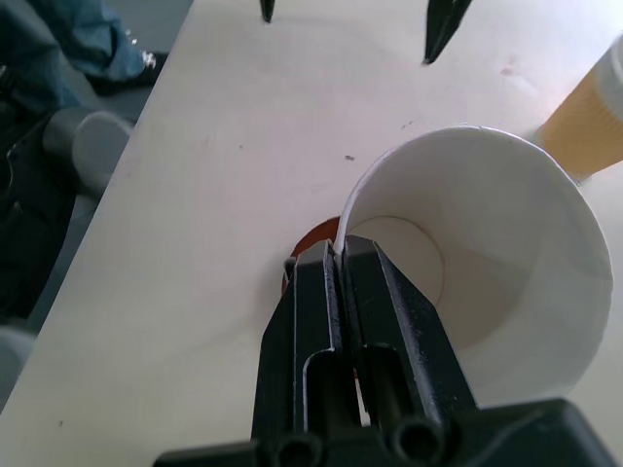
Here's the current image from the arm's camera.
**Checking: how far is the point at (x=604, y=196) from my camera right now (metres)? Just the number.**
0.303

**Where along the depth axis is the point at (x=225, y=328), counting from the camera (metres)? Just the number.**
0.223

**Which one's further back, the point at (x=108, y=122) or the point at (x=308, y=307)?**
point at (x=108, y=122)

**What distance separates the point at (x=212, y=307) from the camera (metres)? Just the number.**
0.226

**Quick one: the point at (x=574, y=193) or the point at (x=358, y=331), which is farther out from the camera?**
point at (x=574, y=193)

**Checking: how far is the point at (x=212, y=307) from the point at (x=604, y=196) (metres)? Just the number.**
0.313

